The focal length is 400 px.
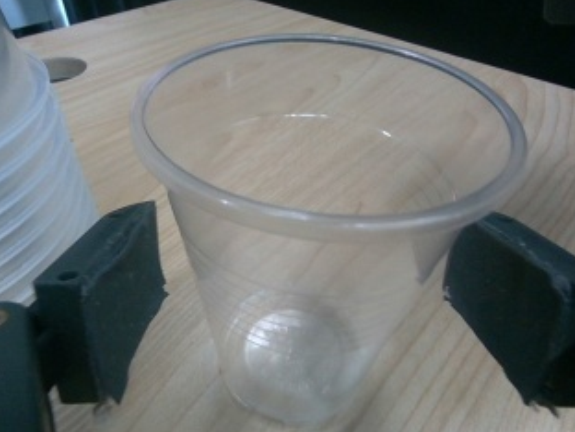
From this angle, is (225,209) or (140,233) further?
(140,233)

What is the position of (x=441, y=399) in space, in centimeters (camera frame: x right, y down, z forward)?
(4.9, 5.9, 13.1)

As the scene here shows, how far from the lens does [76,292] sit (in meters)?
0.06

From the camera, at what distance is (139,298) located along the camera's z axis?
0.09 m

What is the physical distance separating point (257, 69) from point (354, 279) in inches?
2.60

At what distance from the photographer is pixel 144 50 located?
33.4cm

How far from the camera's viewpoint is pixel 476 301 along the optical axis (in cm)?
9.0

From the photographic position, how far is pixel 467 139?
0.10 metres

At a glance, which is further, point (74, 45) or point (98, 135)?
point (74, 45)

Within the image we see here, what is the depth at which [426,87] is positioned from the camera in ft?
0.34

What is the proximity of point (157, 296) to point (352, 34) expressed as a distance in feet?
1.20

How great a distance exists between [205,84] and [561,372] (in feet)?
0.31

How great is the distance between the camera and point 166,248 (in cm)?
17.2

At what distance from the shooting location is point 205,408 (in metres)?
0.12

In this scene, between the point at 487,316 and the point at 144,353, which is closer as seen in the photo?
the point at 487,316

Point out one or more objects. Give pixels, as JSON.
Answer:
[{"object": "single clear plastic cup", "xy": [319, 272]}]

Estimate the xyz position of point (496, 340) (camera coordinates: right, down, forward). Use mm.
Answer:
(43, 26, 85)

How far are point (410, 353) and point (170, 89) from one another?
11.6 cm
